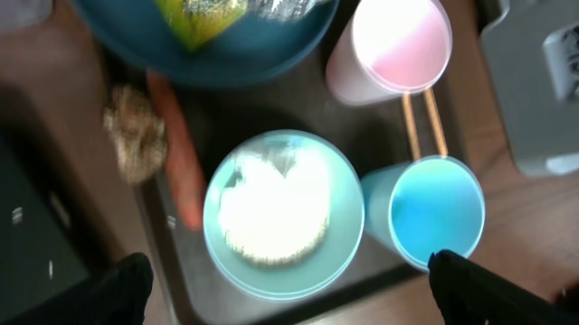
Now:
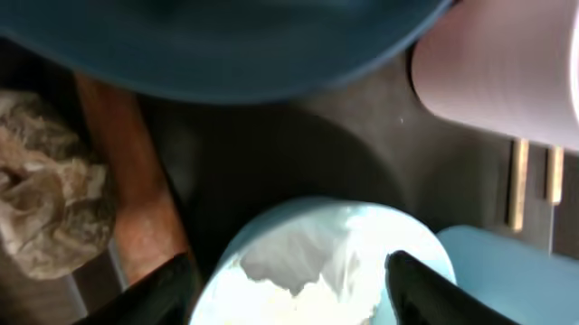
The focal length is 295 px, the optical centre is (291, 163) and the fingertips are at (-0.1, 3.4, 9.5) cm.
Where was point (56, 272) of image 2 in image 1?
[141, 172]
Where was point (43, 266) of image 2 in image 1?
[136, 170]
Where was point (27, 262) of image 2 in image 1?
[129, 168]
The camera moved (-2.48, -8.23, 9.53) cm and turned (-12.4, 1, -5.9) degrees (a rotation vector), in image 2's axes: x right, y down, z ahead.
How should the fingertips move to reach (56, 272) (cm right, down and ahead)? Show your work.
Match in image 1: (141, 172)
Lens distortion: small
Corrected for the turn = (141, 172) rotated by (12.4, -1, 5.9) degrees = (134, 91)
Parallax in y = 91 - 272 = -181 px
Pixels from centre = 91 - 163 = -72 px
Depth = (focal length * move down - pixels from centre * move ahead) / parallax = (295 * (-8.23) - (-72) * 9.53) / (-181) = (-2427.85 - (-686.16)) / (-181) = -1741.69 / (-181) = 9.6 cm
Right of the camera: about -7.8 cm
Down from the camera: about 3.6 cm
Offset = (right, down, depth) - fingertips = (-7.8, 3.6, 9.6) - (-0.1, 3.4, 9.5) = (-7.7, 0.2, 0.1) cm
If I closed now, would that point be between the fingertips? no
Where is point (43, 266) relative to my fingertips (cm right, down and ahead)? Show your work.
Match in image 1: (136, 170)
Lens distortion: small
Corrected for the turn = (136, 170) rotated by (12.4, -1, 5.9) degrees = (129, 88)
Parallax in y = 88 - 266 = -178 px
Pixels from centre = 88 - 163 = -75 px
Depth = (focal length * move down - pixels from centre * move ahead) / parallax = (295 * (-8.23) - (-75) * 9.53) / (-178) = (-2427.85 - (-714.75)) / (-178) = -1713.1 / (-178) = 9.6 cm
Right of the camera = (x - centre x) * depth / focal length = (43 - 291) * 9.6 / 295 = -8.1 cm
Down from the camera = (y - centre y) * depth / focal length = (266 - 163) * 9.6 / 295 = 3.4 cm
Offset = (right, down, depth) - fingertips = (-8.1, 3.4, 9.6) - (-0.1, 3.4, 9.5) = (-8.0, 0.0, 0.1) cm
If I closed now, would that point be between the fingertips? no
